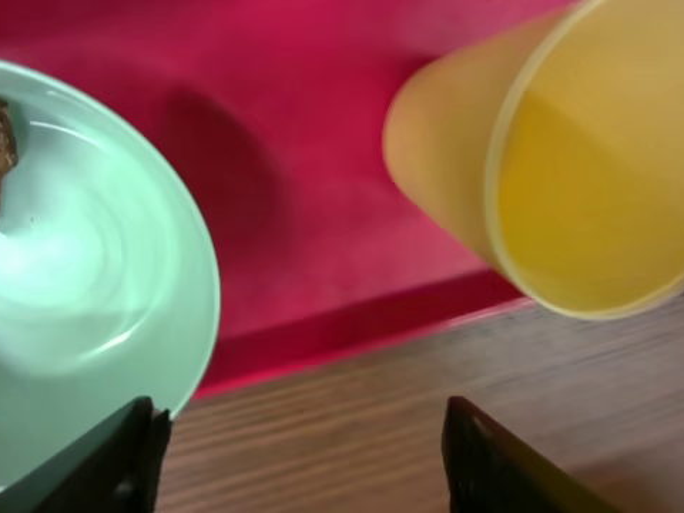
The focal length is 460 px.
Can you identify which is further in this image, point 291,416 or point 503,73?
point 291,416

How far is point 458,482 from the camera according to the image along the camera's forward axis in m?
0.09

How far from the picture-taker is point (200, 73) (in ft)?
0.49

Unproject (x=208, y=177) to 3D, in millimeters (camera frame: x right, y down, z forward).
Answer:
(-48, -28, 162)

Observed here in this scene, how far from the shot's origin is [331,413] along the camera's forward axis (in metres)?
0.22

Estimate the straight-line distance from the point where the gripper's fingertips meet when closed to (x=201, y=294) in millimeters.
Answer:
59

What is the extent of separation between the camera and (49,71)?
0.14m

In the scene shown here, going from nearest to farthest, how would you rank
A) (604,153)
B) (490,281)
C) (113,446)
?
(113,446) < (604,153) < (490,281)

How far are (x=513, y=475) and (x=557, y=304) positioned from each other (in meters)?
0.06

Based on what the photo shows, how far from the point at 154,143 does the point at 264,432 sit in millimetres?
134

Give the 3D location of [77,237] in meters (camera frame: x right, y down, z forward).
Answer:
(-0.091, -0.007, 0.152)

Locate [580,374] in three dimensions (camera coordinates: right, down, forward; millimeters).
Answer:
(126, 63, 255)

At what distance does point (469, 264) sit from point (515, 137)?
5.9 cm

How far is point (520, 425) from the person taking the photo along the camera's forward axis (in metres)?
0.26

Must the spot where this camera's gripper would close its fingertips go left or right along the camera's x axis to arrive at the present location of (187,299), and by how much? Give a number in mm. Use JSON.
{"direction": "left", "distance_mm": 43}

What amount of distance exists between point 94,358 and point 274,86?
11.9cm

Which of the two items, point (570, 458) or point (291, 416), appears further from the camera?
point (570, 458)

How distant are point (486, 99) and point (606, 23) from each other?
32 mm

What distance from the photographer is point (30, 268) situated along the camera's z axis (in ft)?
0.50

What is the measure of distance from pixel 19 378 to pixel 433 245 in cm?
16.7

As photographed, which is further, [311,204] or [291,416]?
[291,416]

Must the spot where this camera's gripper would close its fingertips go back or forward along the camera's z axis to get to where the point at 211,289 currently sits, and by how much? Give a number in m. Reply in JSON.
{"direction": "forward", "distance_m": 0.033}

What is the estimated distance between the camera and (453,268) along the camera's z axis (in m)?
0.21

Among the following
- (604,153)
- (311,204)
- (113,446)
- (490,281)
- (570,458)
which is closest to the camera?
(113,446)

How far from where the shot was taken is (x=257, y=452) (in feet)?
0.69

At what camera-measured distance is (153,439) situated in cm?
8.7

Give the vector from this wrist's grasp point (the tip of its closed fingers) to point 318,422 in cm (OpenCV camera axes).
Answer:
(-0.3, 4.3, 12.0)
